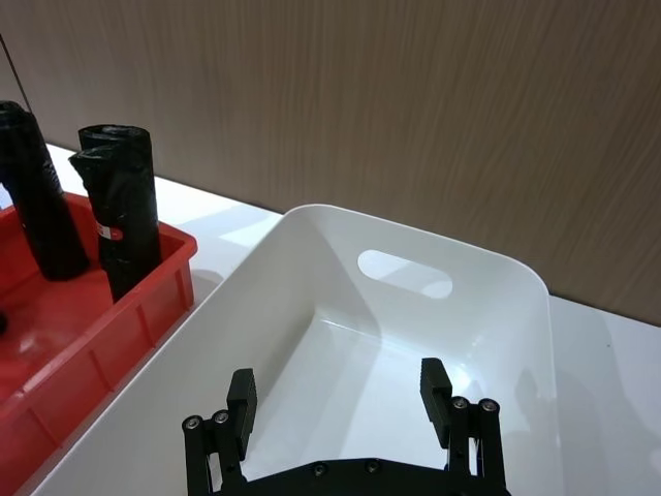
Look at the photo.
distance camera the spot at (222, 413)
(Unit: millimeters) Digits only.
142
distance camera the spot at (567, 239)
(Unit: millimeters) Digits only.
398
distance camera the spot at (433, 269)
(Unit: millimeters) Digits only.
319
distance camera the spot at (112, 104)
(Unit: millimeters) Digits only.
517
distance camera the spot at (45, 76)
(Unit: millimeters) Digits only.
531
